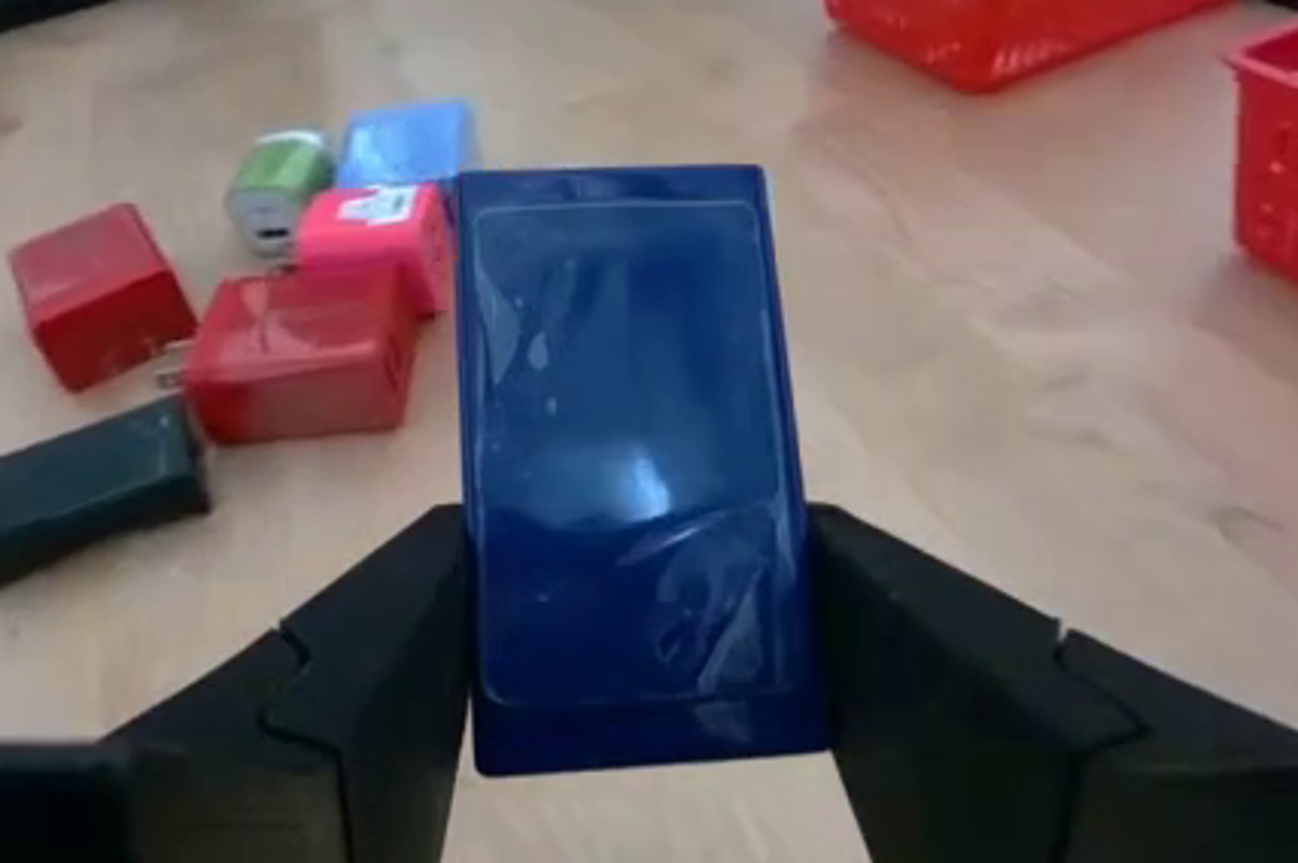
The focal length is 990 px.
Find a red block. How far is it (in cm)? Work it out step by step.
Location: (110, 311)
Edges: (29, 330), (165, 262)
Size in the image = sqrt((165 - 29)**2 + (330 - 262)**2) = 152 px
Actual size ~ 4.3 cm
Distance = focal length * actual size / size in the image = 990 * 4.3 / 152 = 28.0 cm
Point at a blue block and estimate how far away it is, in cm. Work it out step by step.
Location: (636, 524)
Edges: (625, 173), (651, 762)
Size in the image = sqrt((651 - 625)**2 + (762 - 173)**2) = 590 px
Actual size ~ 5.8 cm
Distance = focal length * actual size / size in the image = 990 * 5.8 / 590 = 9.7 cm
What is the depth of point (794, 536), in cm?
9.4
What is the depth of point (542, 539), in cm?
9.3
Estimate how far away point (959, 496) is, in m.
0.218
